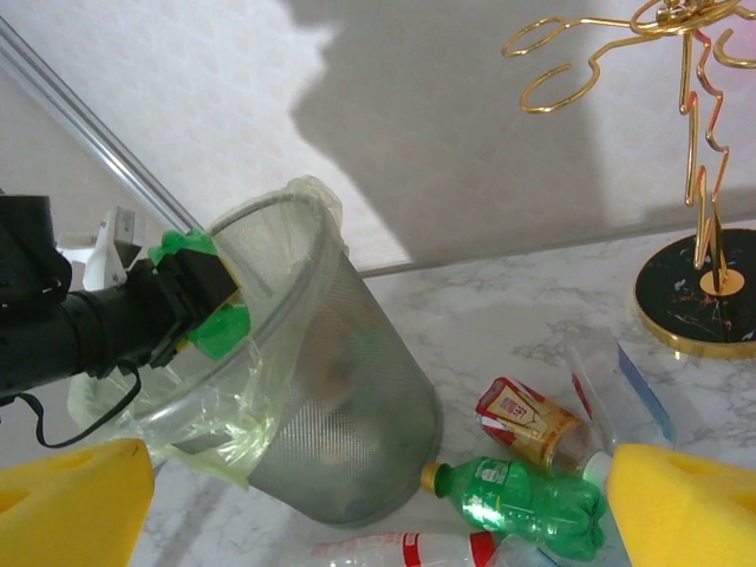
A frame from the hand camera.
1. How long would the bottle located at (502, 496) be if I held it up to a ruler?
approximately 15.7cm
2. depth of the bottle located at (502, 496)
approximately 38.3cm
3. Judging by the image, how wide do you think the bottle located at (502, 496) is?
approximately 5.8cm
